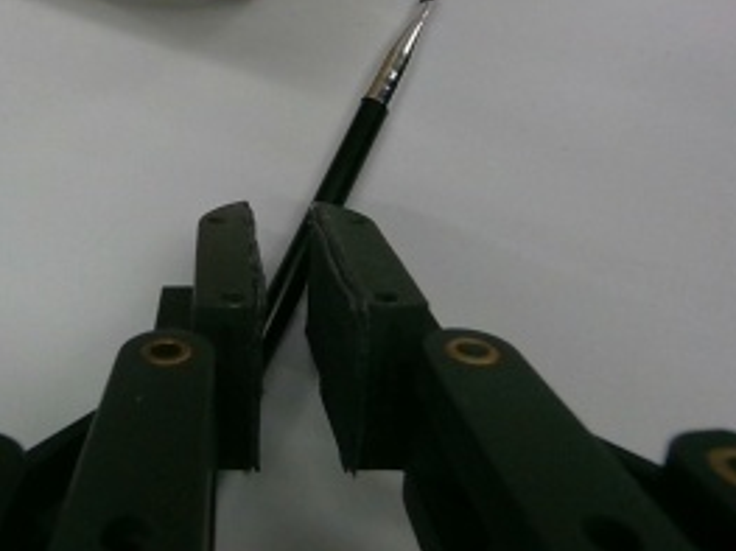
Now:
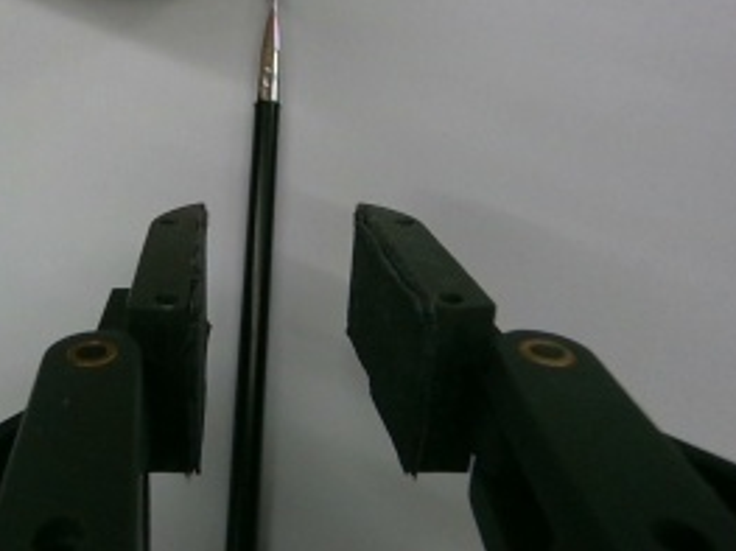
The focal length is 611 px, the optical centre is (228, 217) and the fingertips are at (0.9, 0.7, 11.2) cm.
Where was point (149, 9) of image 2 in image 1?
[216, 22]
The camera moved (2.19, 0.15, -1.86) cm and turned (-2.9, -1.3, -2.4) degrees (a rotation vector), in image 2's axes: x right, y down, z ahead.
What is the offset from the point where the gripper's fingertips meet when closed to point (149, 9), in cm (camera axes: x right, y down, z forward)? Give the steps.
In image 1: (216, 22)
Lens distortion: small
With the camera's turn undone = (216, 22) rotated by (2.9, 1.3, 2.4) degrees = (239, -13)
Shift in x = 239 - 149 = 90 px
Pixels from centre = 239 - 228 = 11 px
Depth = (focal length · move right - pixels from centre · move ahead) / shift = (611 · 2.19 - 11 · (-1.86)) / 90 = (1338.09 - (-20.46)) / 90 = 1358.55 / 90 = 15.1 cm
Right of the camera = (x - centre x) · depth / focal length = (149 - 228) · 15.1 / 611 = -2.0 cm
Down from the camera = (y - centre y) · depth / focal length = (9 - 217) · 15.1 / 611 = -5.1 cm
Offset = (right, down, depth) - fingertips = (-2.0, -5.1, 15.1) - (0.9, 0.7, 11.2) = (-2.9, -5.8, 3.9) cm
Between the fingers? no
